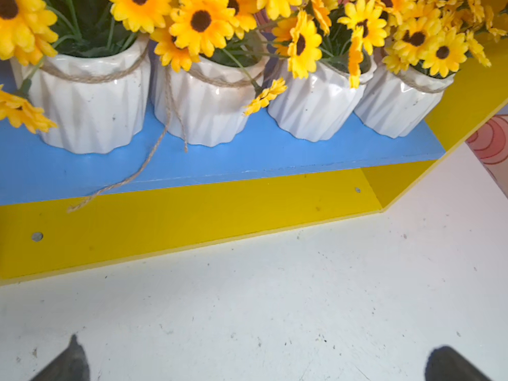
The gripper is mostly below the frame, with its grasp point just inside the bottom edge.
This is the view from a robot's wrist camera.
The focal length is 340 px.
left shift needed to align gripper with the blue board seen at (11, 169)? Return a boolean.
true
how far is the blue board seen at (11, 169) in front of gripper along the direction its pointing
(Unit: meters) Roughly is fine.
The blue board seen at (11, 169): 0.15 meters.
